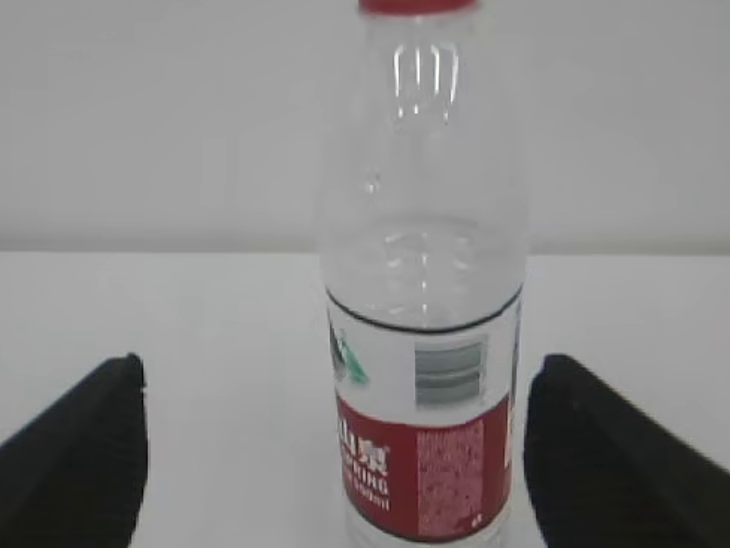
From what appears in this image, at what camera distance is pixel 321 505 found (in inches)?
12.64

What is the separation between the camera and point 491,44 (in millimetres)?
412

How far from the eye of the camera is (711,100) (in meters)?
0.42

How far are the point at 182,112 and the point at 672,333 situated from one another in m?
0.31

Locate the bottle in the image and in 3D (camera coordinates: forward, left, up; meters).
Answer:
[427, 287], at (0.212, -0.018, -0.004)

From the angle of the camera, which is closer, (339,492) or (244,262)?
(339,492)

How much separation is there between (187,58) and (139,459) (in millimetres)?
362

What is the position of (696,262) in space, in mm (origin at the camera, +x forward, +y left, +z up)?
(459, -202, 8)

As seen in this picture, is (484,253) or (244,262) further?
(244,262)

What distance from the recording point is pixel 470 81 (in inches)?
16.79

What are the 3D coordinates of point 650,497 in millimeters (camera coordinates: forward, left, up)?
(82, -30, -24)

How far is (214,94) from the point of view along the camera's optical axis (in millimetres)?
443

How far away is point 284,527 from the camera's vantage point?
31.3 centimetres

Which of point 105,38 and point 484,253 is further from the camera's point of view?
point 105,38

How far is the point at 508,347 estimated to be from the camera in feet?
0.76

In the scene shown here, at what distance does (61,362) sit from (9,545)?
14.21 inches

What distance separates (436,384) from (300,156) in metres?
0.27

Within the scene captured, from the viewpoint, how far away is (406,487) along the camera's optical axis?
9.93 inches
